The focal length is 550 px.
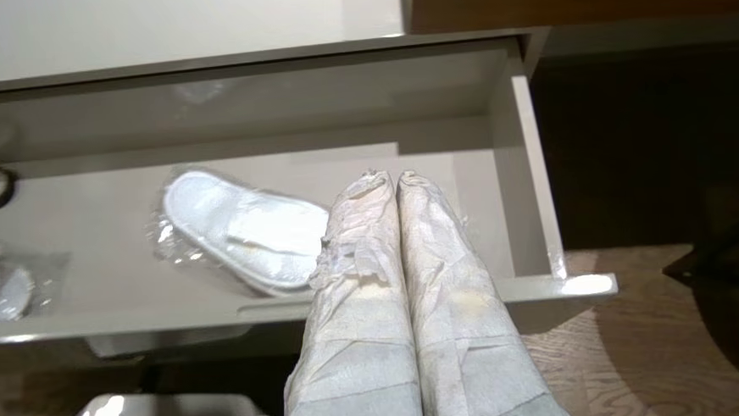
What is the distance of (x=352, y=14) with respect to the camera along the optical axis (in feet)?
2.035

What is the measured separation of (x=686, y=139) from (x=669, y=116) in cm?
6.5

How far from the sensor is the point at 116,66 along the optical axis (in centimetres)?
60.7

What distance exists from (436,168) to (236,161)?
29.2cm

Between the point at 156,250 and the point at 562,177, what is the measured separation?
865 millimetres

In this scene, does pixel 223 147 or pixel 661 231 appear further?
pixel 661 231

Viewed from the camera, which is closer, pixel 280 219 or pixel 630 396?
pixel 280 219

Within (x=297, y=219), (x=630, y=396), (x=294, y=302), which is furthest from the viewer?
(x=630, y=396)

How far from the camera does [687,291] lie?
1.120 metres

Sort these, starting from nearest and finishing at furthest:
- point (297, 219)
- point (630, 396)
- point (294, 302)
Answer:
point (294, 302)
point (297, 219)
point (630, 396)

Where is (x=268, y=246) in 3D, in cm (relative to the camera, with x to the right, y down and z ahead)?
(-12.7, 4.9, 68.4)

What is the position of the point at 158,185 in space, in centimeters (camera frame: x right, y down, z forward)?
(-31.0, -3.3, 79.5)

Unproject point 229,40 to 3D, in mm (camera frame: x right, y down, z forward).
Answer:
(-158, -188, 613)

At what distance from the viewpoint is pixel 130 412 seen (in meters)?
0.813

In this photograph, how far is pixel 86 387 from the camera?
42.94 inches

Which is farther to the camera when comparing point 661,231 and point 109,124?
point 661,231

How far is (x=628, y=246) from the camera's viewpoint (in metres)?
1.153

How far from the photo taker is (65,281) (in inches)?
29.30

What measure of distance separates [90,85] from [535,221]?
55.1 centimetres

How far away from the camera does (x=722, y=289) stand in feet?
3.682

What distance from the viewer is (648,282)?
3.697 ft

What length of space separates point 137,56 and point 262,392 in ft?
2.336

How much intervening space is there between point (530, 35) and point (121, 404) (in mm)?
775
